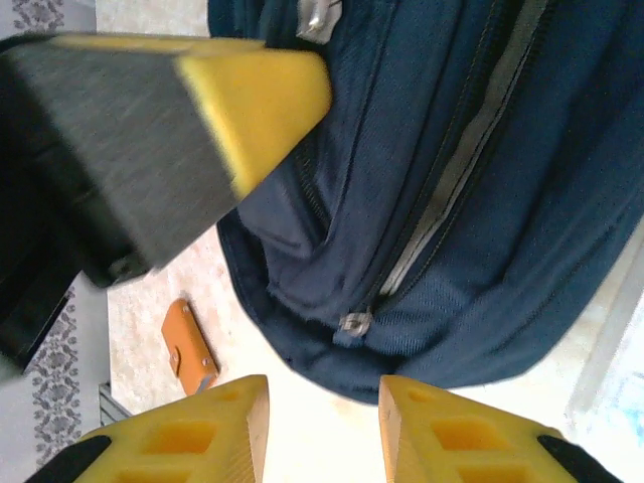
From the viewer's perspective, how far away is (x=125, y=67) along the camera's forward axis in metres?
0.08

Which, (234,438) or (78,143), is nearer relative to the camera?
(234,438)

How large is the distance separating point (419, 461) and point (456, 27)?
10.3 centimetres

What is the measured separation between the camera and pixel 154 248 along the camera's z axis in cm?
10.5

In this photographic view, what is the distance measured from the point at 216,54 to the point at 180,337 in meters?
0.44

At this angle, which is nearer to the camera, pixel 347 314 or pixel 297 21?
pixel 297 21

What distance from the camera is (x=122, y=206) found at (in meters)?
0.10

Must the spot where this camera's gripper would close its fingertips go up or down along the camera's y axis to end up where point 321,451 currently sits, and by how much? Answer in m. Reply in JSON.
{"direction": "down", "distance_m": 0.146}

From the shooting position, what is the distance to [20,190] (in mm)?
94

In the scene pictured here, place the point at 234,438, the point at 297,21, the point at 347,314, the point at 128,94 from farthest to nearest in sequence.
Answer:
the point at 347,314, the point at 297,21, the point at 128,94, the point at 234,438

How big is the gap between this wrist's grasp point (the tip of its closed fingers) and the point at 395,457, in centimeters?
2.2

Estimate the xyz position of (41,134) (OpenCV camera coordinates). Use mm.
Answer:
(-65, -26, 90)

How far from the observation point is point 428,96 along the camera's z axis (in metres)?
0.11

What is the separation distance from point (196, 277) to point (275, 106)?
0.41 meters

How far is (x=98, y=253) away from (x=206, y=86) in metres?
0.06

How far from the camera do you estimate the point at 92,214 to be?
0.341ft

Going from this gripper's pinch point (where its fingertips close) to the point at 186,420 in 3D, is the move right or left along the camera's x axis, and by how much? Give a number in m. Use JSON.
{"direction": "left", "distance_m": 0.025}

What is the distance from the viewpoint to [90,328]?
733 mm

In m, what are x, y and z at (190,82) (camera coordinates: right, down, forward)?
(-0.029, -0.036, 0.086)

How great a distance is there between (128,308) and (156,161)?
61.5cm

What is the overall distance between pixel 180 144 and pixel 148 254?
32 millimetres

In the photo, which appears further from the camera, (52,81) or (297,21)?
(297,21)

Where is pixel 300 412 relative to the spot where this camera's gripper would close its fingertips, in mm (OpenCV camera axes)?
(-21, 118, 270)

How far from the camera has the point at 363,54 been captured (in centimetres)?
10.8

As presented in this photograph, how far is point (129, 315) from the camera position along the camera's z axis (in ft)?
2.07

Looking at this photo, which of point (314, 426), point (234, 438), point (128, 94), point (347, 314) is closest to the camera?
point (234, 438)

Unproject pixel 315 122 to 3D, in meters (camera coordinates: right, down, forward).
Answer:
(-0.002, -0.036, 0.116)
